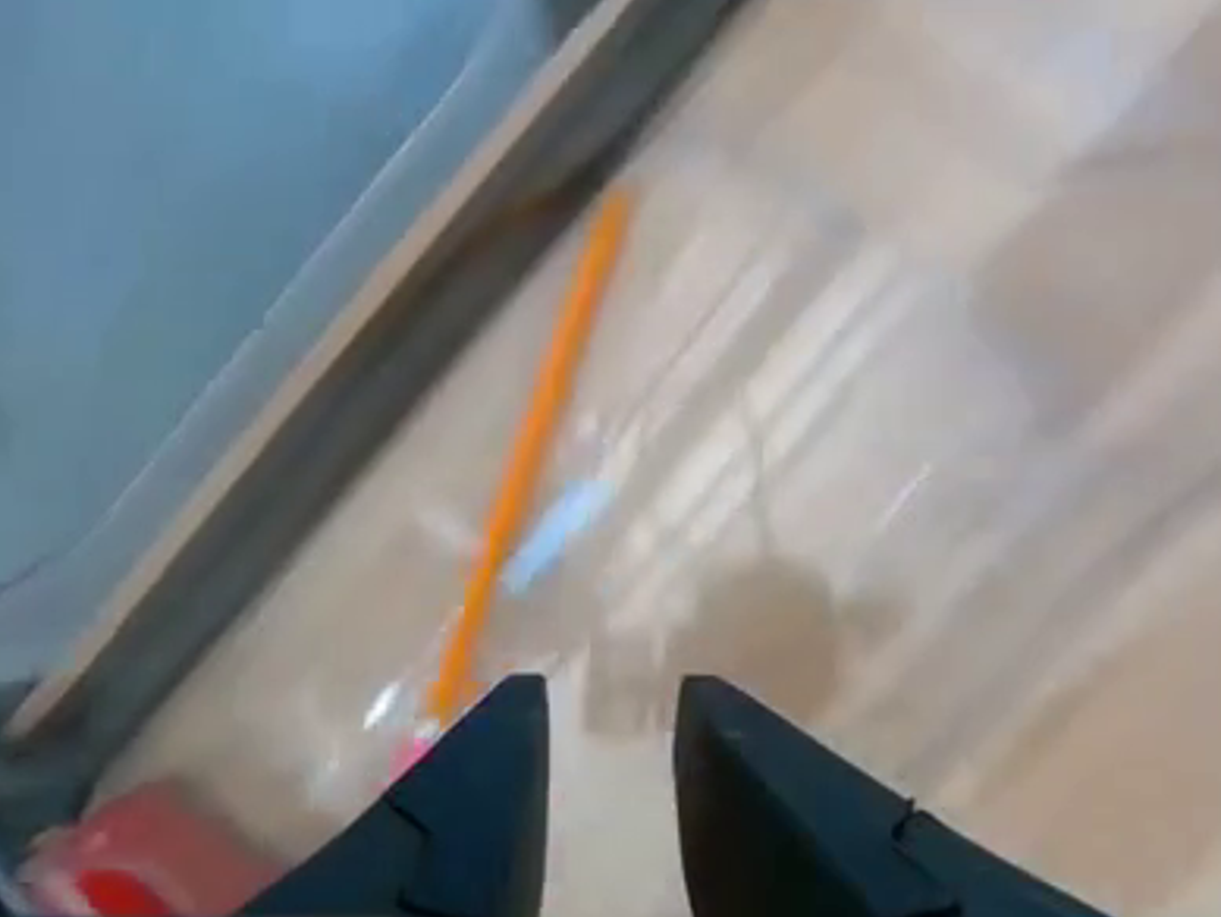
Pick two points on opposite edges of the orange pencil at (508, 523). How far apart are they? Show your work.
True size ≈ 16.4 cm
Edges: (440, 726), (620, 194)
Apparent size = sqrt((620 - 440)^2 + (726 - 194)^2) = 562 px
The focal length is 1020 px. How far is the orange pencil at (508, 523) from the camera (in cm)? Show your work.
Depth = focal length * true size / apparent size = 1020 * 16.4 / 562 = 29.8 cm
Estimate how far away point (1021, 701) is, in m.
0.265
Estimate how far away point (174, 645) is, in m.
0.311
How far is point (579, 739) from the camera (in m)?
0.291
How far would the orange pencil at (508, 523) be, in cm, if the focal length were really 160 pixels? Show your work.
Depth = focal length * true size / apparent size = 160 * 16.4 / 562 = 4.7 cm
